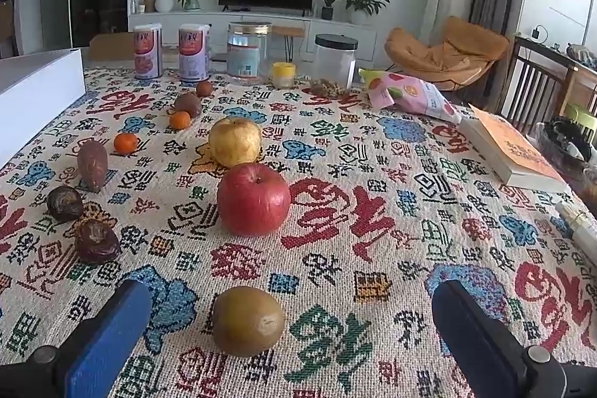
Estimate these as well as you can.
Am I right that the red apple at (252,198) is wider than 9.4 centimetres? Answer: no
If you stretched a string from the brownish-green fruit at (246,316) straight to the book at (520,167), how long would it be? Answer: 44.5 centimetres
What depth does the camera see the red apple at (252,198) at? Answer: 27.2 centimetres
